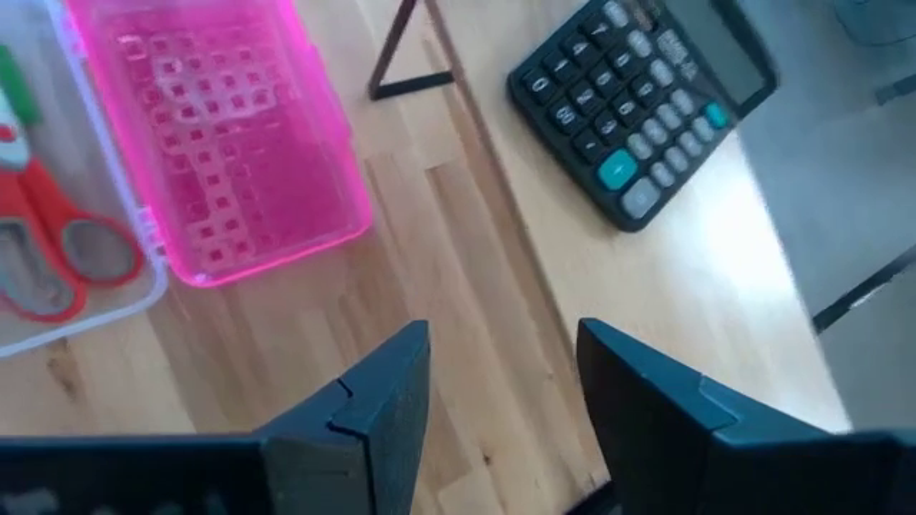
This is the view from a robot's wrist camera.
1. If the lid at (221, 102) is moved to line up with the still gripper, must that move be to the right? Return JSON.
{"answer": true}
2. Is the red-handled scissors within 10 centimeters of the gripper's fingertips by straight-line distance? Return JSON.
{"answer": false}
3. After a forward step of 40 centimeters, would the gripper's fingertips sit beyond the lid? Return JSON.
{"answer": true}
